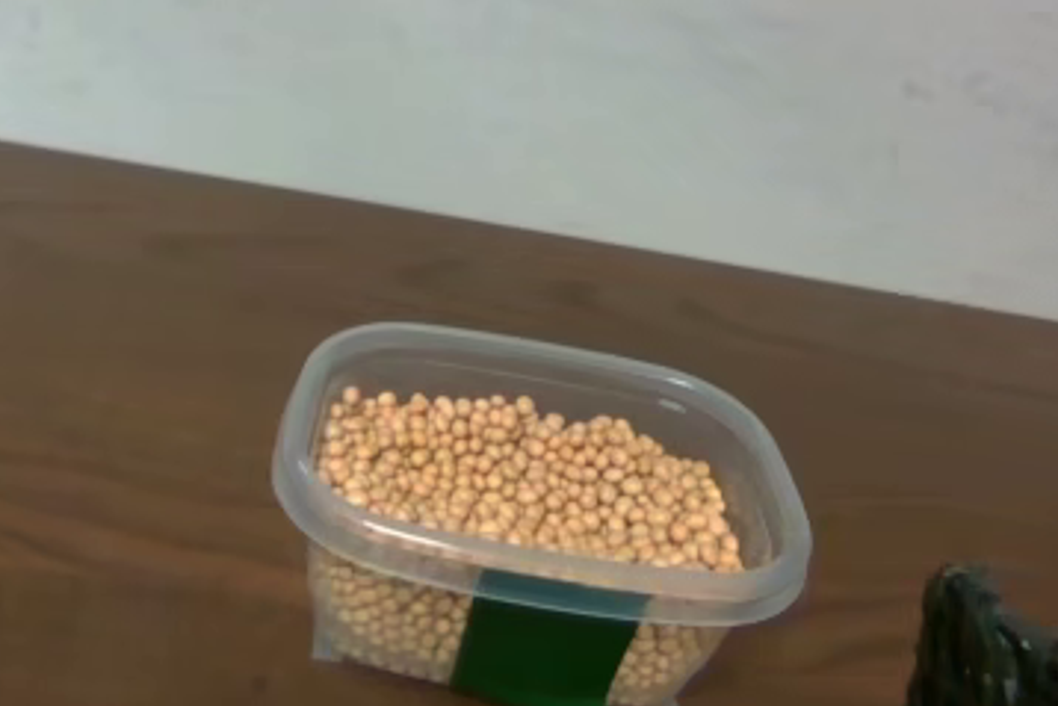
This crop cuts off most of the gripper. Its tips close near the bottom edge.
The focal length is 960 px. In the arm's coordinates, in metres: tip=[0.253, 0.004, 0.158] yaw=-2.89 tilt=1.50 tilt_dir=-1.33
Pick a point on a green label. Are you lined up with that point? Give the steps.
Green label: pixel (539, 654)
Where the gripper would land if lowered straight down: below the image
Gap right in the image ≈ 0.053 m
Gap up in the image ≈ 0.135 m
Image right, in the arm's axes = (cos(yaw), sin(yaw)) = (cos(-2.89), sin(-2.89)) = (-0.969, -0.249)
Image up, in the arm's axes = (-sin(yaw), cos(yaw)) = (0.249, -0.969)
Move = gap right × image right + gap up × image up = 0.053 × (-0.969, -0.249) + 0.135 × (0.249, -0.969) = (-0.018, -0.144) m
New position = tip + move = (0.253, 0.004) + (-0.018, -0.144) = (0.235, -0.140) m
Distance to move = √((-0.018)² + (-0.144)²) = 0.145 m
Lined up (within 0.02 m)? 0.145 ≥ 0.02, so no
